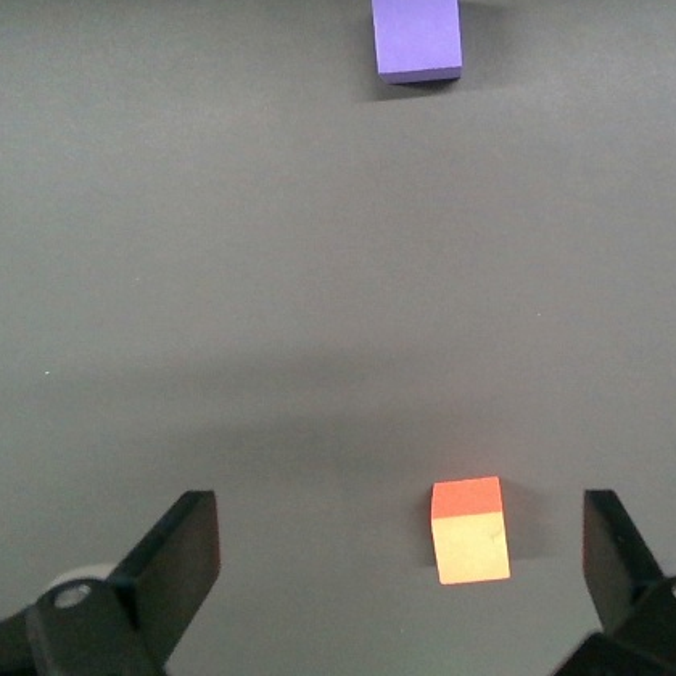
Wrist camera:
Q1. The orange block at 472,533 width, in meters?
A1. roughly 0.063 m

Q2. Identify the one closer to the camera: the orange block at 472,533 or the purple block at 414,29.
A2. the purple block

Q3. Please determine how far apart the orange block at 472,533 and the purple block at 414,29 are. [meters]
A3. roughly 0.403 m

